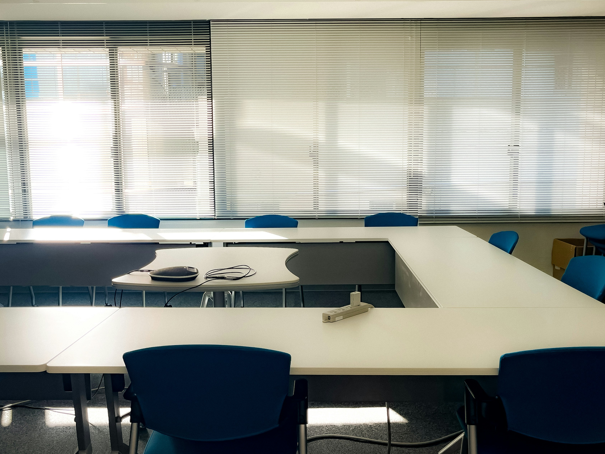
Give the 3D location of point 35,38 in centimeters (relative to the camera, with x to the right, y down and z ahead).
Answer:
(-296, -209, 518)

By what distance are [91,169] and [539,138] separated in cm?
508

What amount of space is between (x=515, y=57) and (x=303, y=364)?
495 cm

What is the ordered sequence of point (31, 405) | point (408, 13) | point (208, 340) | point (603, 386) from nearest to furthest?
point (603, 386) < point (208, 340) < point (31, 405) < point (408, 13)

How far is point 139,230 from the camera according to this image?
13.7 feet

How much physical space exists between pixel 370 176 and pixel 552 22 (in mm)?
2582

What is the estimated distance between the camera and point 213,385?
4.21 ft

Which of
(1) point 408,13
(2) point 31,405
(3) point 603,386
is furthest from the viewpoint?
(1) point 408,13

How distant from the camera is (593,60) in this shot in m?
5.10

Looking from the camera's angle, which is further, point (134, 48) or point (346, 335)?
point (134, 48)

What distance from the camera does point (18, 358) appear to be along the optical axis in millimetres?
1492

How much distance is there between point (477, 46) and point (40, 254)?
4802mm

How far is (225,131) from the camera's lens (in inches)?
207

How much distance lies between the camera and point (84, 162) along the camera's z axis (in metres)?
5.32

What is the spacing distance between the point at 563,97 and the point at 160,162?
15.1 feet

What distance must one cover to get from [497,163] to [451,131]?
0.65 meters

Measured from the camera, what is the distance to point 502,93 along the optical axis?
517cm

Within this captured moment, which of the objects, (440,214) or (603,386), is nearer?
(603,386)

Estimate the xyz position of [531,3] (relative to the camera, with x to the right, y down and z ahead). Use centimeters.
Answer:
(225, -219, 453)

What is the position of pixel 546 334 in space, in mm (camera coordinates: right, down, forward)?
(869, 382, 1656)

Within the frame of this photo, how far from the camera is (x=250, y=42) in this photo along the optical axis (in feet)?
16.9

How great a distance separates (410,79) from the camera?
5.16 meters
